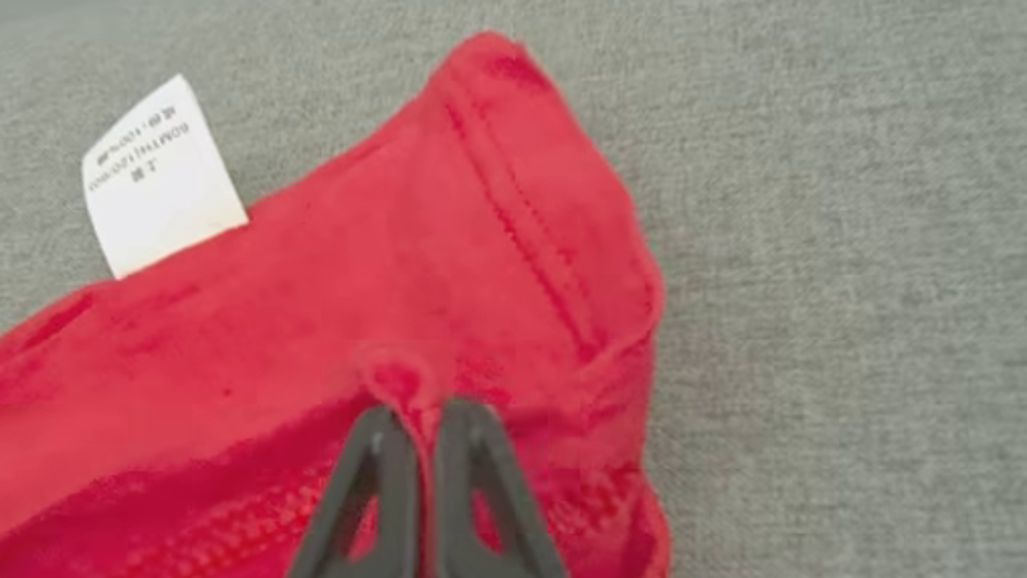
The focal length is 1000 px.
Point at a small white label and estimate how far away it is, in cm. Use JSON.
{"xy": [156, 186], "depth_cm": 18.0}
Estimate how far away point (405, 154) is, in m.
0.177
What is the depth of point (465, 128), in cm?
16.8
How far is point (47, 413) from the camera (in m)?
0.172
